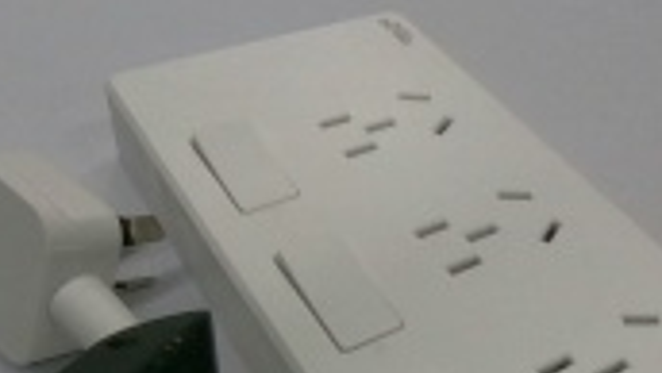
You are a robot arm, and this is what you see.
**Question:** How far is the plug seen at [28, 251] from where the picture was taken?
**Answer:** Approx. 6.7 in.

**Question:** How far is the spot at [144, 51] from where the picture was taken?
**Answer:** Approx. 11.0 in.

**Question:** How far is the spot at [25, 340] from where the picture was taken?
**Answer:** Approx. 6.9 in.

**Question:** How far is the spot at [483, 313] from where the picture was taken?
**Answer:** Approx. 6.4 in.

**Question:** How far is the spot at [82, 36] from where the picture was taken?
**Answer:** Approx. 11.3 in.

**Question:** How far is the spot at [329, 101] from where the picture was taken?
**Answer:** Approx. 8.6 in.

